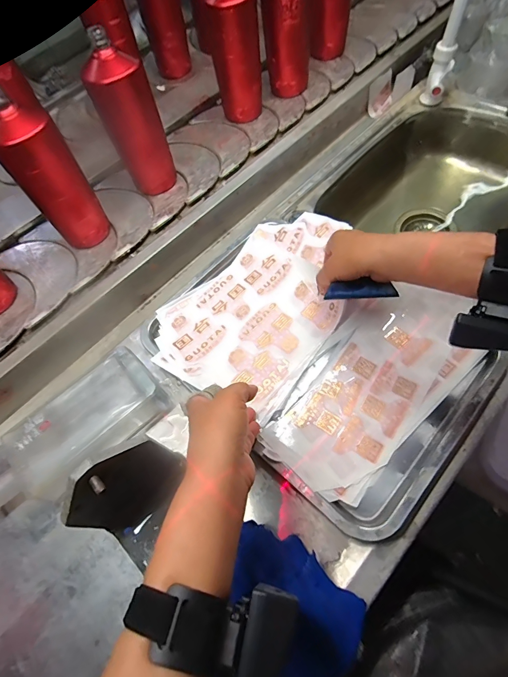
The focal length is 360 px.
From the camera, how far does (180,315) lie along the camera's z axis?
1.647 feet

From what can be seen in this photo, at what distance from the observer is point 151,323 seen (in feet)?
1.62

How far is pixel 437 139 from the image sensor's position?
705 mm

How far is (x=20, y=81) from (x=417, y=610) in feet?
3.09

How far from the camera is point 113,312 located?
0.54 m

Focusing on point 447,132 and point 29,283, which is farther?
point 447,132

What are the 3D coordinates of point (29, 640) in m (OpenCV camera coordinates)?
(-0.220, 0.296, 0.348)

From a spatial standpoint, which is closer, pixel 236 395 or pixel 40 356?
pixel 236 395

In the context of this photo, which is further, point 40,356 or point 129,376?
point 40,356

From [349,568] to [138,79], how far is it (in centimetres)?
63.7

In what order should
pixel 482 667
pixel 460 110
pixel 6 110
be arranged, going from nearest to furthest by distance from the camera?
pixel 482 667, pixel 6 110, pixel 460 110

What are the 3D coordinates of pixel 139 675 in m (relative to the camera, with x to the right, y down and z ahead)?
(-0.060, 0.176, 0.185)

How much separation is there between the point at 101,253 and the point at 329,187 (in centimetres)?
39.6

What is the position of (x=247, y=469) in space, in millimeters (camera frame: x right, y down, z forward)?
(-5, 100, 273)

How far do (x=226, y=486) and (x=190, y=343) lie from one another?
0.845 feet

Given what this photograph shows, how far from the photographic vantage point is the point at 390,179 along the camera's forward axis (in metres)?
0.74

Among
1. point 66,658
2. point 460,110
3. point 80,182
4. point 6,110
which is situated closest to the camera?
point 66,658

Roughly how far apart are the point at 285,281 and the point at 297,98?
436 mm

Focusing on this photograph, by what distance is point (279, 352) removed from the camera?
45.5 cm

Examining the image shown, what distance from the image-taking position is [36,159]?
44.5 cm

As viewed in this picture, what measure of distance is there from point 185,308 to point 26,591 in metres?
0.36

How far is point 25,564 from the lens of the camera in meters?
0.39

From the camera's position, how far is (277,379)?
1.436ft
